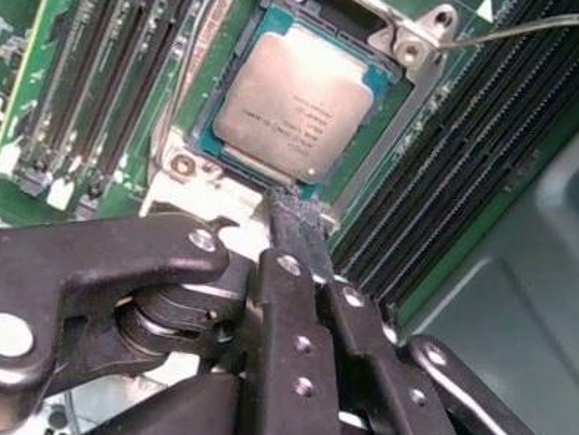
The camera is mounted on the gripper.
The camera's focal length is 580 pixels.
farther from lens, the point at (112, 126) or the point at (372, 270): the point at (372, 270)
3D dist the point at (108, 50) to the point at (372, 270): 4.9 inches
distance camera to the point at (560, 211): 8.1 inches
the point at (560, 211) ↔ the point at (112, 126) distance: 6.1 inches
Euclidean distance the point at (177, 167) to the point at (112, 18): 2.1 inches
